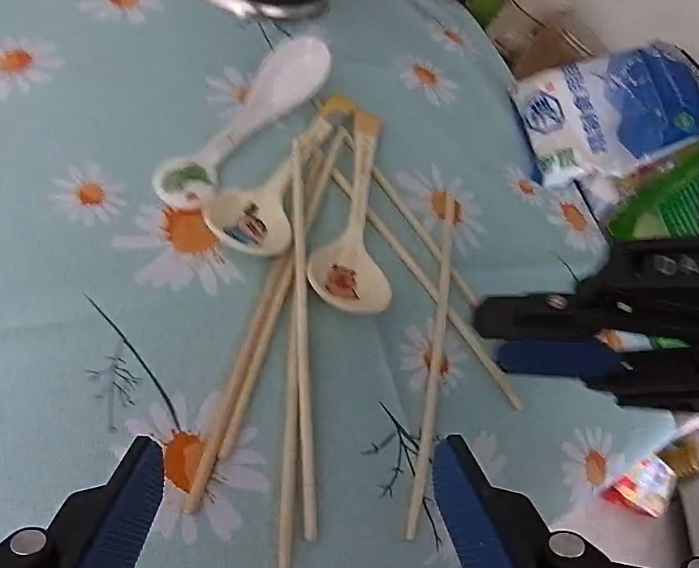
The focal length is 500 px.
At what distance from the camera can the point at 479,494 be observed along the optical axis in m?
0.09

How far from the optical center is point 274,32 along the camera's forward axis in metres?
0.32

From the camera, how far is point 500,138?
37.4 cm

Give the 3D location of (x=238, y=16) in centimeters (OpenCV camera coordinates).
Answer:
(-7.5, -19.4, 31.8)

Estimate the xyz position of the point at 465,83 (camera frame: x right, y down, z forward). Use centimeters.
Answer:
(10.0, -17.0, 39.5)

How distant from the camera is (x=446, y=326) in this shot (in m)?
0.26

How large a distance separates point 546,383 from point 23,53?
14.56 inches

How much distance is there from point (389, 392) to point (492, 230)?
0.465 feet

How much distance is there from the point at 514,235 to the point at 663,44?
25.4 centimetres

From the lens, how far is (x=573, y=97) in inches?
14.48

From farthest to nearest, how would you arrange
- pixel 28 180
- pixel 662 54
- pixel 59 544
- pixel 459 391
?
pixel 662 54 → pixel 459 391 → pixel 28 180 → pixel 59 544

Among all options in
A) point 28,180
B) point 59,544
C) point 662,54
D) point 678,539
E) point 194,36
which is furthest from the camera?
point 678,539

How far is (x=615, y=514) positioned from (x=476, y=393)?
1.56 m

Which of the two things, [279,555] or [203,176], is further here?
[203,176]

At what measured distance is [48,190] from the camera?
203mm

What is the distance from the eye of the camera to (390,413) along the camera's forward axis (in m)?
0.23

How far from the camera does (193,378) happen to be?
195 mm

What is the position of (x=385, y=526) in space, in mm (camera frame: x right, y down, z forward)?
(17, 104, 199)

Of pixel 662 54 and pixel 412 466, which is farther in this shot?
pixel 662 54

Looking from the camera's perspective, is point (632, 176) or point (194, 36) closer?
point (194, 36)

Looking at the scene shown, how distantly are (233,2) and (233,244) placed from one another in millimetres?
212

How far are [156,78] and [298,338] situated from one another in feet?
0.58

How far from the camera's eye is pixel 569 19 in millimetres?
383
